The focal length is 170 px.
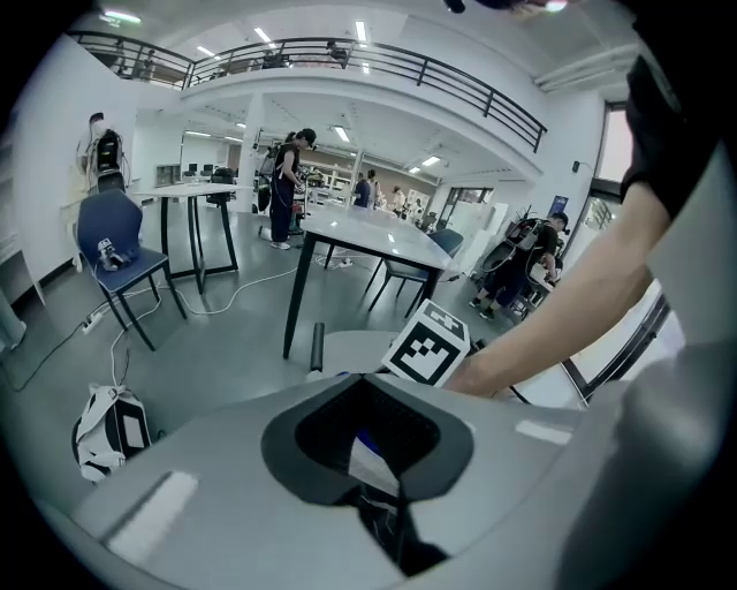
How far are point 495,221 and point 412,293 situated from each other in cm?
275.1

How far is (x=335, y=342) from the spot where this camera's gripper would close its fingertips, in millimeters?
455

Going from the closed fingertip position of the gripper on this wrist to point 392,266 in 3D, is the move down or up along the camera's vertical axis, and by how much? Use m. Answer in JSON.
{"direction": "up", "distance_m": 0.268}

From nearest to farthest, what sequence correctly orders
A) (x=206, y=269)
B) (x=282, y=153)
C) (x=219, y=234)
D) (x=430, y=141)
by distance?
(x=206, y=269) < (x=282, y=153) < (x=219, y=234) < (x=430, y=141)

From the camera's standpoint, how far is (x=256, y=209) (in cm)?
300.2

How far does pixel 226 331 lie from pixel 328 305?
29.27 inches

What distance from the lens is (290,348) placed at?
94.5 centimetres

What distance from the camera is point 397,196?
14.147 feet

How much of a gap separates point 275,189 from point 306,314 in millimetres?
1492

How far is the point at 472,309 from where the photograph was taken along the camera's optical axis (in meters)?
2.106

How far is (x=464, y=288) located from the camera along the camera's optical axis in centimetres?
267.2

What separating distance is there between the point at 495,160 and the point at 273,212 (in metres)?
4.139

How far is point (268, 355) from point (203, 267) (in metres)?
1.109

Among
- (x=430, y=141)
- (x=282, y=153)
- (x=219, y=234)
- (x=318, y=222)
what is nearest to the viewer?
(x=318, y=222)

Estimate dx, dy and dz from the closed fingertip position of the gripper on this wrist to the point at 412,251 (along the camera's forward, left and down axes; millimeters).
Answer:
(518, -171, -213)

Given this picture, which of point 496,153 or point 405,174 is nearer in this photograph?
point 496,153

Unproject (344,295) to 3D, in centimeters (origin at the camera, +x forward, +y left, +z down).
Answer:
(153.2, 17.9, 1.1)

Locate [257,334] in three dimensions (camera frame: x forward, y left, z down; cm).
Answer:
(94.1, 65.0, 24.5)

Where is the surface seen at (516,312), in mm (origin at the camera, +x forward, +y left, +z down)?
(2372, -2545, 312)

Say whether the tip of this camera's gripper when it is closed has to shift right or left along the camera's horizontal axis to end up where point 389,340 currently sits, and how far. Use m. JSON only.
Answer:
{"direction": "right", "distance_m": 0.082}

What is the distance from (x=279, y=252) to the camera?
1.868 metres

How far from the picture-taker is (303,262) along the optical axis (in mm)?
647

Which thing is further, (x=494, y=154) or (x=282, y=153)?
(x=494, y=154)

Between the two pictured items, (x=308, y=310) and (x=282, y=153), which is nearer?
(x=308, y=310)

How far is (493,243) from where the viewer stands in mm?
2827

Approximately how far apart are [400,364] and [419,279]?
47.53 inches

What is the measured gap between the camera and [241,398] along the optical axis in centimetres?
62.9
